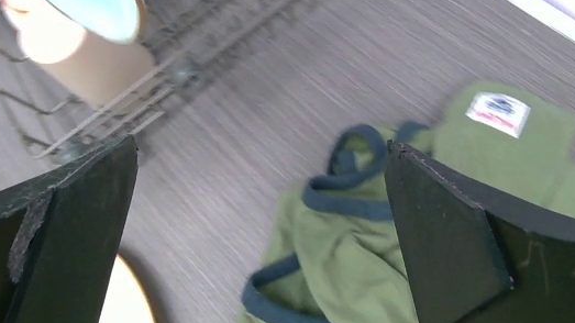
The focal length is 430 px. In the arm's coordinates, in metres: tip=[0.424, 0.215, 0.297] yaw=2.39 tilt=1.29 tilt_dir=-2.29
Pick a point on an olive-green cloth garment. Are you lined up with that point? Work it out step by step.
Olive-green cloth garment: pixel (328, 301)
Going straight down, the gripper lands at: (296, 232)
Offset right in the picture ≈ 0.025 m
Offset up in the picture ≈ -0.053 m
Picture right, in the arm's axes = (cos(yaw), sin(yaw)) = (cos(2.39), sin(2.39)) = (-0.731, 0.683)
Picture up, in the arm's axes = (-sin(yaw), cos(yaw)) = (-0.683, -0.731)
Move = offset right × picture right + offset up × picture up = 0.025 × (-0.731, 0.683) + (-0.053) × (-0.683, -0.731) = (0.018, 0.056) m
New position = tip + move = (0.424, 0.215) + (0.018, 0.056) = (0.442, 0.271) m
Distance to move = √(0.018² + 0.056²) = 0.059 m
Lined up (within 0.02 m)? 0.059 ≥ 0.02, so no
